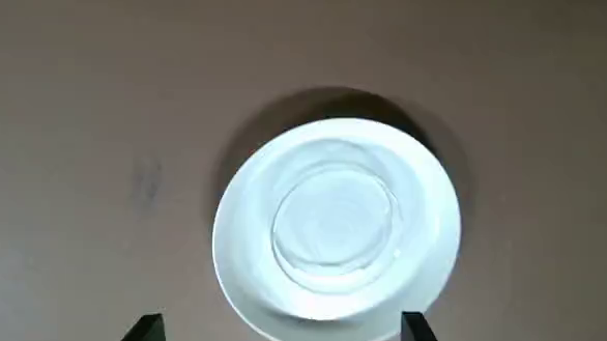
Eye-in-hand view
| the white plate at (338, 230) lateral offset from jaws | right by 3 centimeters |
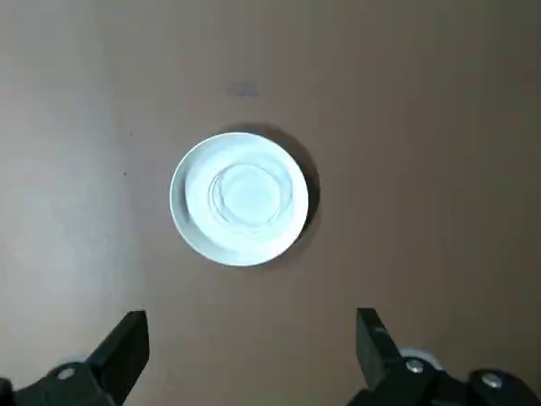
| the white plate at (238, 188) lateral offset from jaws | left by 4 centimeters |
